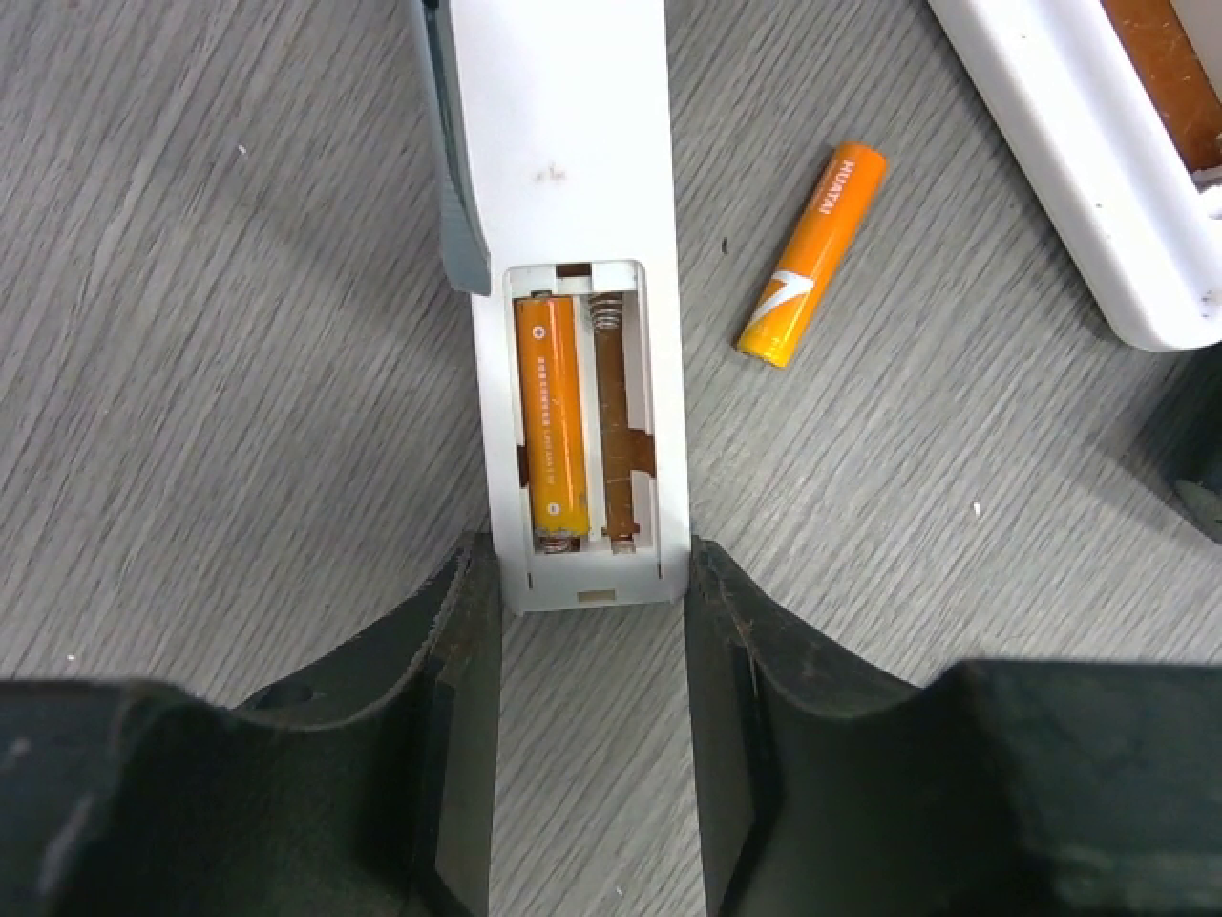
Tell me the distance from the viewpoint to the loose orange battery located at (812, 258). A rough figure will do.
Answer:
0.14 m
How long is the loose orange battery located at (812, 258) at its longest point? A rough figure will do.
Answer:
0.04 m
